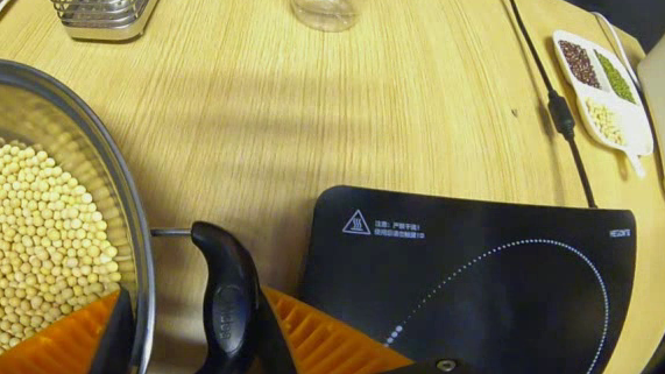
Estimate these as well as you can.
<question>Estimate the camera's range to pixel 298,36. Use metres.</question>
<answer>Estimated at 0.267m.</answer>
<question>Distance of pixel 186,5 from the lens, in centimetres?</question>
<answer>Pixel 186,5 sits about 25.9cm away.</answer>
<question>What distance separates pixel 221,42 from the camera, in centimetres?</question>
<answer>It's about 25.0cm away.</answer>
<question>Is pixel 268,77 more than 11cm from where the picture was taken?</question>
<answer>Yes</answer>
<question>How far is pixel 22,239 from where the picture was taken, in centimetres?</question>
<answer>Roughly 14.0cm from the viewpoint.</answer>
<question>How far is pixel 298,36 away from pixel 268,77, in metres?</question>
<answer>Close to 0.054m.</answer>
